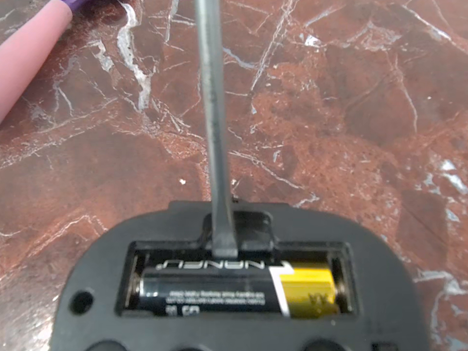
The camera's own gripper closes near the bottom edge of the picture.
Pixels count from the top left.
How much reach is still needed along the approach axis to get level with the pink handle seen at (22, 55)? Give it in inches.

5.8 in

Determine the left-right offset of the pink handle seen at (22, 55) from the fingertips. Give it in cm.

left: 13.4 cm

